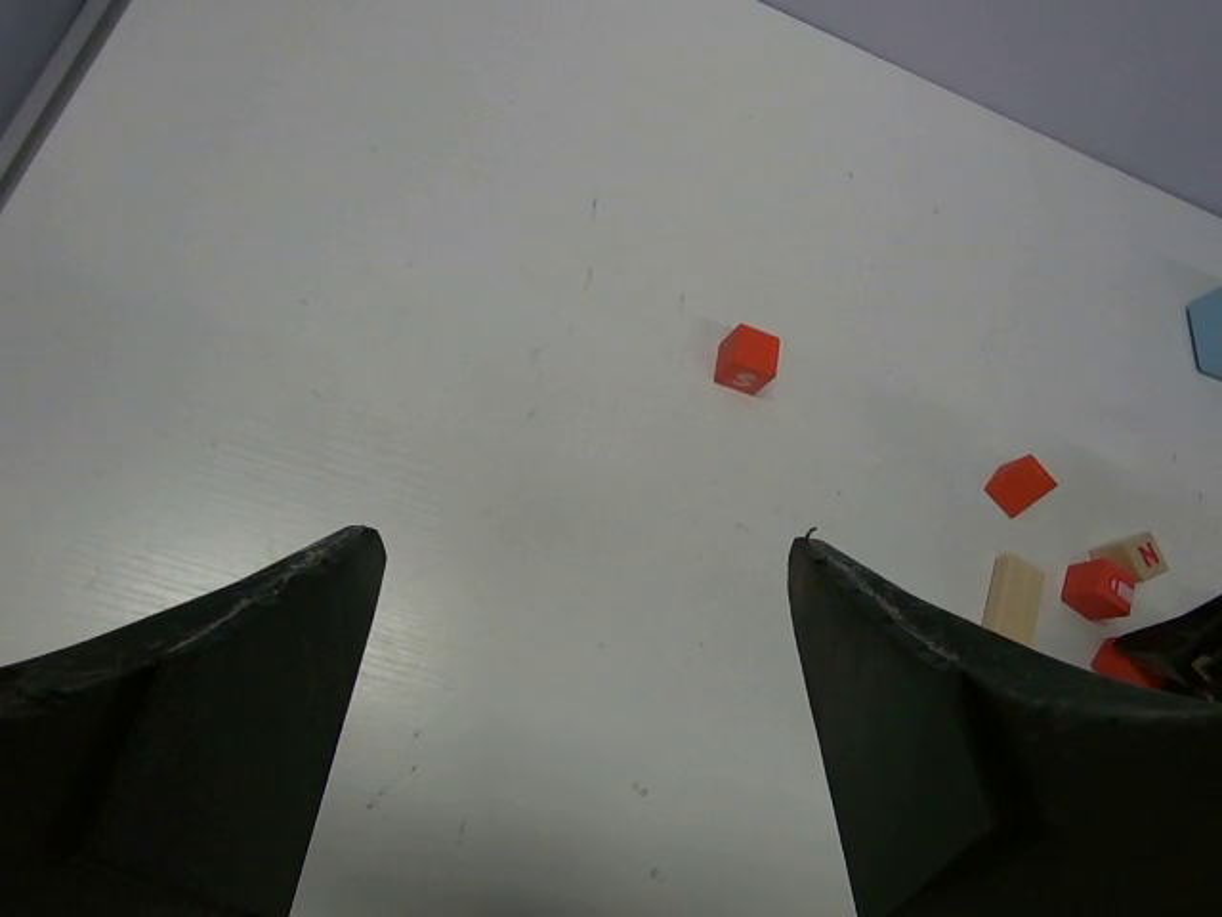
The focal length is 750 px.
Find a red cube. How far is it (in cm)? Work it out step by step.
Pixel: (749, 354)
Edges: (718, 349), (776, 369)
Span in pixels = √((776 - 718)² + (369 - 349)²) = 61 px
Actual span ≈ 3.9 cm
Depth = focal length × actual span / span in pixels = 750 × 3.9 / 61 = 48.0 cm
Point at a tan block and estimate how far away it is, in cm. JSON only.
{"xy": [1016, 587], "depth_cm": 49.3}
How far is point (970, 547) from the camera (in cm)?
50.6
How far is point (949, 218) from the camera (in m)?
0.60
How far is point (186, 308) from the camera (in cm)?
39.1
